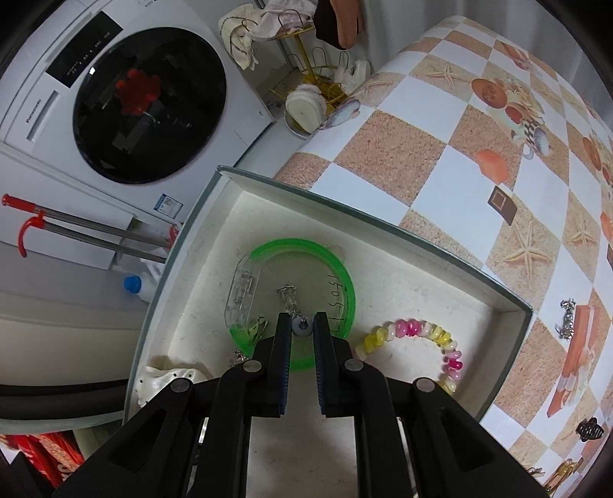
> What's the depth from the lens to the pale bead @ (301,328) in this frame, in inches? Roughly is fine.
5
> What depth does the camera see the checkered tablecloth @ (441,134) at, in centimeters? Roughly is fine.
14
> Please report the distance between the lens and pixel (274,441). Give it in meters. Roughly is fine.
0.13
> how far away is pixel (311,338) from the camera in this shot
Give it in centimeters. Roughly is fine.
13
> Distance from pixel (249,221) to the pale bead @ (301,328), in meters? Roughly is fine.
0.09
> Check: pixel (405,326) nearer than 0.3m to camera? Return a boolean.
True
